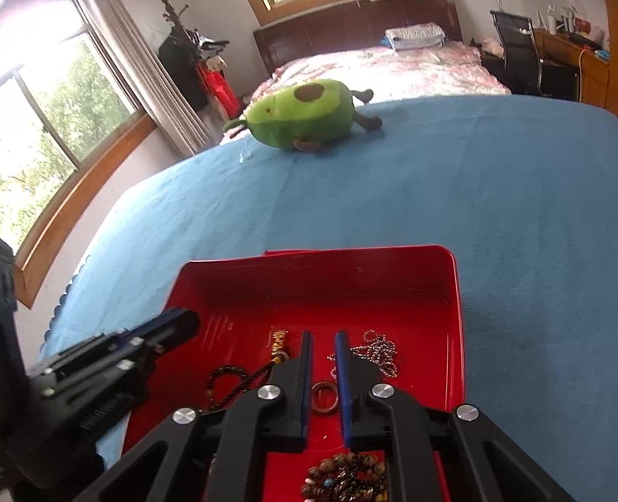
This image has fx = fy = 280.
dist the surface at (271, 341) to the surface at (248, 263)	78 mm
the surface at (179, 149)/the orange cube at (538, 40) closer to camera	not found
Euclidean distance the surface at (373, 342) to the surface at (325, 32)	2626 mm
